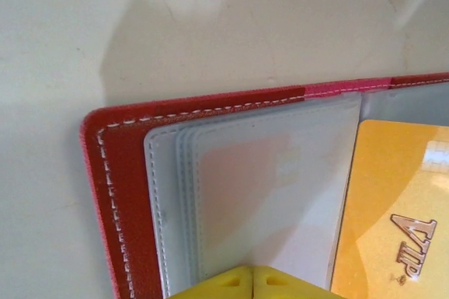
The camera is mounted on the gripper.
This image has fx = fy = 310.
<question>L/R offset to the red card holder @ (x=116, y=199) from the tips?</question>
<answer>2.9 cm left.</answer>
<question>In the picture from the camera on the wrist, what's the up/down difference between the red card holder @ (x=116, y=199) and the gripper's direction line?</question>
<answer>3.8 cm up.</answer>
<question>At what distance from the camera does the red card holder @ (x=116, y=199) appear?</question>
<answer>6.4 cm.</answer>
